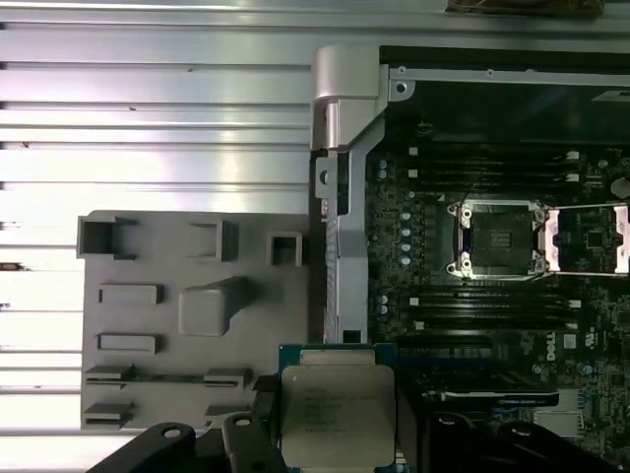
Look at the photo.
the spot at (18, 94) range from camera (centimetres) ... 38
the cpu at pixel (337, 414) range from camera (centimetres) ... 14
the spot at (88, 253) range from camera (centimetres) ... 34
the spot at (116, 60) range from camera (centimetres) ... 38
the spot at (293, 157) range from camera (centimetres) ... 38
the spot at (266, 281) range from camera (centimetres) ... 37
